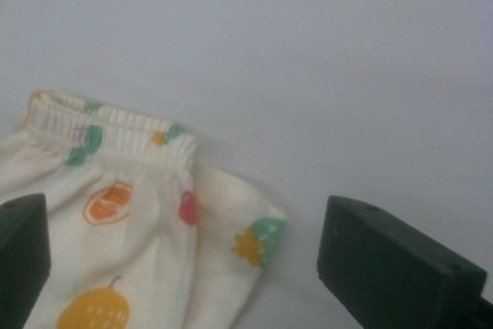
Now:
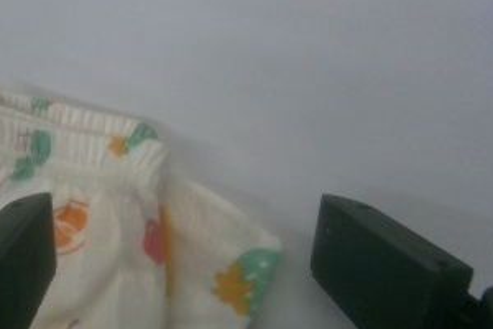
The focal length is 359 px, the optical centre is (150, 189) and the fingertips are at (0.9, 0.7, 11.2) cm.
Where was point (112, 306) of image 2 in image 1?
[150, 264]
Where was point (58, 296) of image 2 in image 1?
[105, 256]
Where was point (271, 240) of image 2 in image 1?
[279, 212]
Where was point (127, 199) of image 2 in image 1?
[167, 178]
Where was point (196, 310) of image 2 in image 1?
[218, 265]
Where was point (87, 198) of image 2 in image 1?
[131, 179]
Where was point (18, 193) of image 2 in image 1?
[70, 177]
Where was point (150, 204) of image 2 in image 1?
[186, 180]
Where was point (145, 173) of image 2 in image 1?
[182, 158]
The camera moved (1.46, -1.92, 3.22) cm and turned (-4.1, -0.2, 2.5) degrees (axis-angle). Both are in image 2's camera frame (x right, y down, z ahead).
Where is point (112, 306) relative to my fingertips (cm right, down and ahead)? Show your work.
Same point in image 1: (150, 264)
Lens distortion: small
Corrected for the turn = (150, 264) rotated by (4.1, 0.2, -2.5) degrees = (154, 237)
Shift in y = 237 - 306 = -69 px
Pixels from centre = 237 - 189 = 48 px
Depth = (focal length × move down - pixels from centre × move ahead) / shift = (359 × (-1.92) - 48 × 3.22) / (-69) = (-689.28 - 154.56) / (-69) = -843.84 / (-69) = 12.2 cm
Right of the camera = (x - centre x) × depth / focal length = (112 - 150) × 12.2 / 359 = -1.3 cm
Down from the camera = (y - centre y) × depth / focal length = (306 - 189) × 12.2 / 359 = 4.0 cm
Offset = (right, down, depth) - fingertips = (-1.3, 4.0, 12.2) - (0.9, 0.7, 11.2) = (-2.2, 3.3, 1.0) cm
Would the fingertips close on that exact spot? no
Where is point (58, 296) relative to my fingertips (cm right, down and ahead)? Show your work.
Same point in image 1: (105, 256)
Lens distortion: small
Corrected for the turn = (105, 256) rotated by (4.1, 0.2, -2.5) degrees = (109, 232)
Shift in y = 232 - 296 = -64 px
Pixels from centre = 232 - 189 = 43 px
Depth = (focal length × move down - pixels from centre × move ahead) / shift = (359 × (-1.92) - 43 × 3.22) / (-64) = (-689.28 - 138.46) / (-64) = -827.74 / (-64) = 12.9 cm
Right of the camera = (x - centre x) × depth / focal length = (58 - 150) × 12.9 / 359 = -3.3 cm
Down from the camera = (y - centre y) × depth / focal length = (296 - 189) × 12.9 / 359 = 3.8 cm
Offset = (right, down, depth) - fingertips = (-3.3, 3.8, 12.9) - (0.9, 0.7, 11.2) = (-4.2, 3.1, 1.7) cm
Would the fingertips close on that exact spot? no
